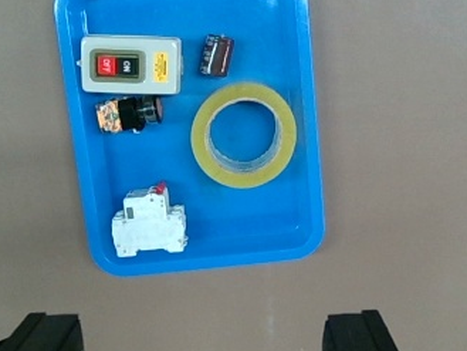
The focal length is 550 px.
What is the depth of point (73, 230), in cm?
64.0
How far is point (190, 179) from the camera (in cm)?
63.4
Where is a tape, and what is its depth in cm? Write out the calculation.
Position in the image: (236, 174)
Edges: (244, 83), (244, 188)
Size in the image = 188 − 83 = 105 px
Actual size ≈ 11.3 cm
Distance = focal length × actual size ÷ size in the image = 550 × 11.3 ÷ 105 = 59.2 cm
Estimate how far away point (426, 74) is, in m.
0.618
